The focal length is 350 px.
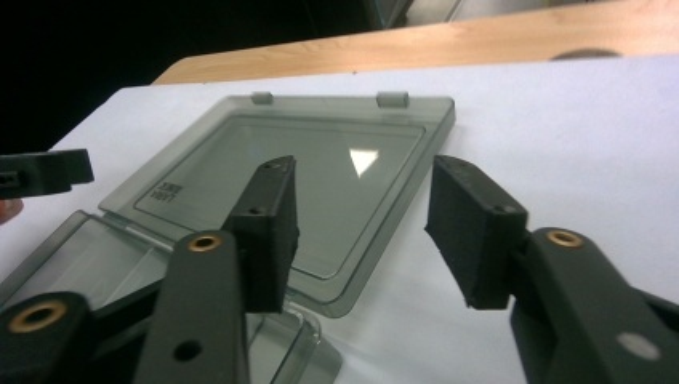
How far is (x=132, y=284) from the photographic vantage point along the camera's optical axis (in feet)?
0.519

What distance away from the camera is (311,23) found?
1274 millimetres

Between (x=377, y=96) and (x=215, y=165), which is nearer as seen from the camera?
(x=377, y=96)

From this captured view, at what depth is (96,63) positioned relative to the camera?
2.532ft

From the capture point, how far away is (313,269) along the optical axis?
0.170m

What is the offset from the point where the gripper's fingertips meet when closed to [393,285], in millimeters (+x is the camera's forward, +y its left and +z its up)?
(42, -15, -35)

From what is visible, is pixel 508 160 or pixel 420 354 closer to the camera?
pixel 420 354

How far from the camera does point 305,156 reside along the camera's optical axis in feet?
0.777

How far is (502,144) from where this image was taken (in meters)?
0.182

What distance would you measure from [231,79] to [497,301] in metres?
0.415

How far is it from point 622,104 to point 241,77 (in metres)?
0.365

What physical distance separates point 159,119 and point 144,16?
66.0 centimetres

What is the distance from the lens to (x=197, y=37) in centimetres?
98.0

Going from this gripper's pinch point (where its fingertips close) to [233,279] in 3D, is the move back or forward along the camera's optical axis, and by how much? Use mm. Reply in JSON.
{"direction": "back", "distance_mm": 50}

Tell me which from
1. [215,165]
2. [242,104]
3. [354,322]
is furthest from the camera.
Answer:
[242,104]

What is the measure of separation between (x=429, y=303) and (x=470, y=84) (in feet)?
0.483

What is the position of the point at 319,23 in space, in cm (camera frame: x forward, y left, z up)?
(129.6, 7.3, 63.0)

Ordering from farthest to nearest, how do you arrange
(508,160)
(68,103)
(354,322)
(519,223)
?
(68,103), (508,160), (354,322), (519,223)

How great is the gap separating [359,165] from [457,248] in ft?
0.436

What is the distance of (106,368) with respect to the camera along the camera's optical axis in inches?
2.39

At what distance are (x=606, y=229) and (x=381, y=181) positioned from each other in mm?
103

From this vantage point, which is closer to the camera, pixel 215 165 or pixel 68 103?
pixel 215 165

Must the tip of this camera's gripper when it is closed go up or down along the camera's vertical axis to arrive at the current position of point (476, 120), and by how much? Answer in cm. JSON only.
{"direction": "up", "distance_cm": 4.7}

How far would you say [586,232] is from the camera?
0.451 feet

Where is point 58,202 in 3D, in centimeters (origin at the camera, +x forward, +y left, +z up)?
(33.8, 27.5, -1.1)

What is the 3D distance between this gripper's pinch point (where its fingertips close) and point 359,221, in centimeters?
7.1

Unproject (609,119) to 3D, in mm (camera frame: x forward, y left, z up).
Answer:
(167, -131, 35)
